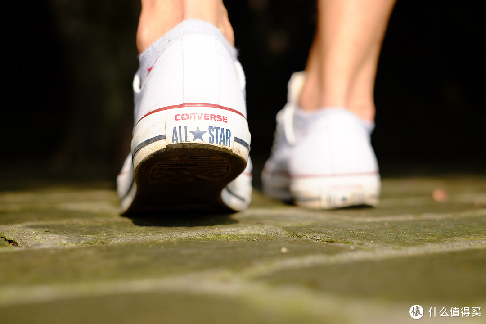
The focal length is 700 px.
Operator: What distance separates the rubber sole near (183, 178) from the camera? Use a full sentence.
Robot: The camera sees the rubber sole near (183, 178) at a depth of 43.2 centimetres.
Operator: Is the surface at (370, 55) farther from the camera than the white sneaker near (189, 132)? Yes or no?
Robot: Yes
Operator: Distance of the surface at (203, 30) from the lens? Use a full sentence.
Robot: The surface at (203, 30) has a depth from the camera of 44.0 centimetres.
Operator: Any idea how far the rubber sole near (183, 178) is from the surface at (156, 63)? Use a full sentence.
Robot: A straight line from the rubber sole near (183, 178) to the surface at (156, 63) would be 7.5 centimetres long.
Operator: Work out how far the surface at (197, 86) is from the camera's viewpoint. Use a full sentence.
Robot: In this image, the depth of the surface at (197, 86) is roughly 41.6 centimetres.
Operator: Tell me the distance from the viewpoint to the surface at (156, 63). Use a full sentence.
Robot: The surface at (156, 63) has a depth from the camera of 44.0 centimetres.
